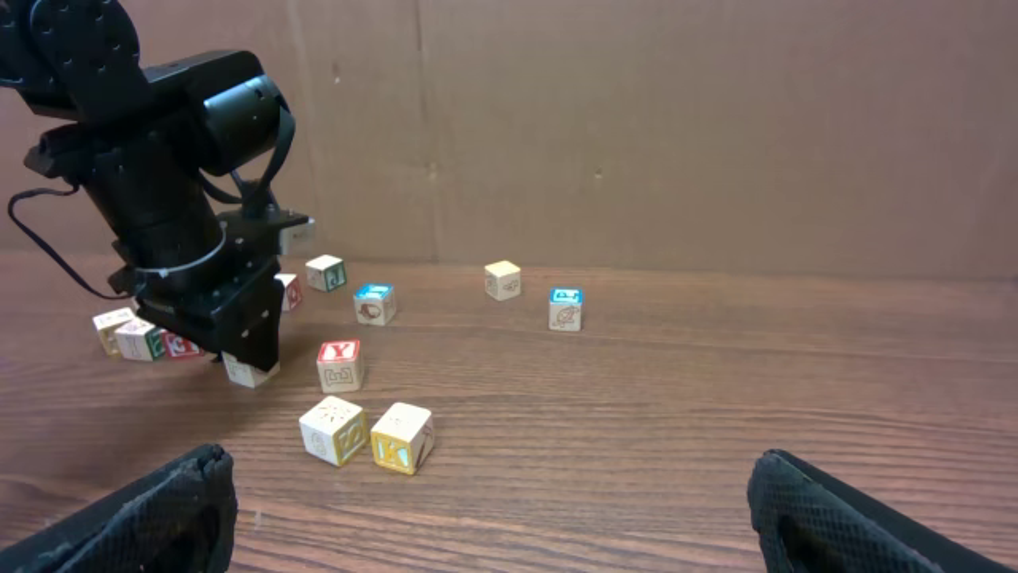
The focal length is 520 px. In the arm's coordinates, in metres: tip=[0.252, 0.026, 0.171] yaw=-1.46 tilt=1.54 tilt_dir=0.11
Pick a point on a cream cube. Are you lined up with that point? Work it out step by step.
Cream cube: pixel (334, 422)
Spot straight below the gripper: below the picture
Error right in the picture ≈ -0.115 m
Error up in the picture ≈ 0.189 m
Picture right, in the arm's axes = (cos(yaw), sin(yaw)) = (cos(-1.46), sin(-1.46)) = (0.111, -0.994)
Picture up, in the arm's axes = (-sin(yaw), cos(yaw)) = (0.994, 0.111)
Move = error right × picture right + error up × picture up = -0.115 × (0.111, -0.994) + 0.189 × (0.994, 0.111) = (0.175, 0.135) m
Target = tip + move = (0.252, 0.026) + (0.175, 0.135) = (0.427, 0.161) m
Distance to move = √(0.175² + 0.135²) = 0.221 m
Lined up (within 0.02 m)? 0.221 ≥ 0.02, so no
